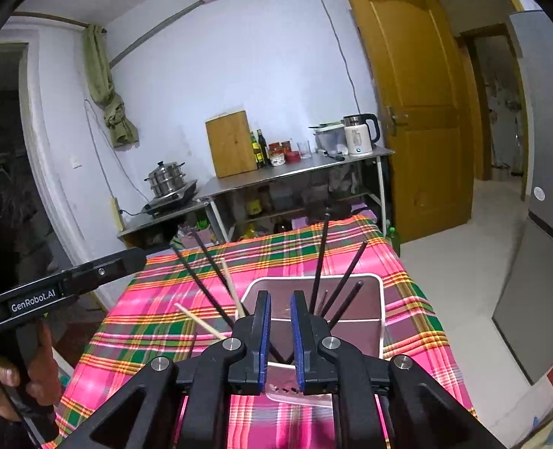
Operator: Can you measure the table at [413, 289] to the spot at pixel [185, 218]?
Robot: 1.40 metres.
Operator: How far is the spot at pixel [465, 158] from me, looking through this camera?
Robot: 1.29 metres.
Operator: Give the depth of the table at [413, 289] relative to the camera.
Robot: 0.34 metres.
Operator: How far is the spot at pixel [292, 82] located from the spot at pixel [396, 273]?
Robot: 1.52 metres.
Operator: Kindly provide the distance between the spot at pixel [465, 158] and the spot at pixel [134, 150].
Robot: 2.58 metres.
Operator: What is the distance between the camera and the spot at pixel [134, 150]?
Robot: 1.57 metres.
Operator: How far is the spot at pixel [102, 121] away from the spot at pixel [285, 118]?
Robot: 1.40 metres.
